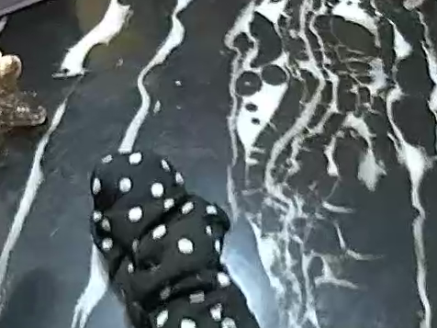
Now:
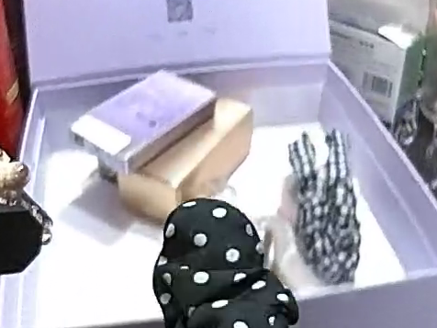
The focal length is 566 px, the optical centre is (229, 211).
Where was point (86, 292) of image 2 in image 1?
out of view
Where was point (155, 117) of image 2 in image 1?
out of view
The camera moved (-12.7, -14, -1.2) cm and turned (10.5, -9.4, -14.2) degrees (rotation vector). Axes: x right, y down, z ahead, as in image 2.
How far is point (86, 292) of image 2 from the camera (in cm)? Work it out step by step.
In image 1: out of view, so can't triangulate
Depth ≈ 31.3 cm
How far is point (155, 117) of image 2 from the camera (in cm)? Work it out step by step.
In image 1: out of view, so can't triangulate
Depth ≈ 34.7 cm
